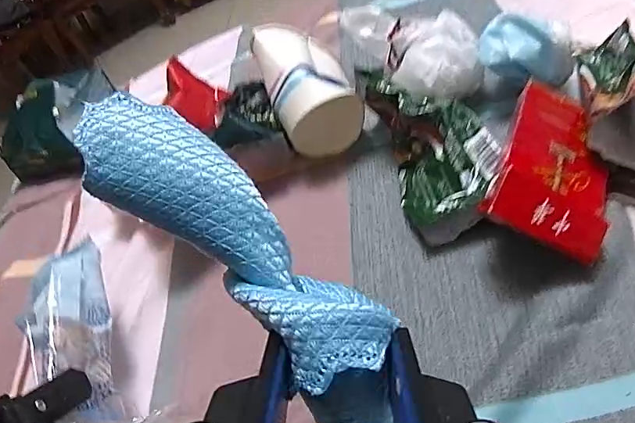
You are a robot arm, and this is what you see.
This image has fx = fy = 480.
the paper cup range from camera - 29.3 cm.
the twisted blue cloth camera distance - 10.5 cm.
the paper cup width (real) - 5.0 cm.
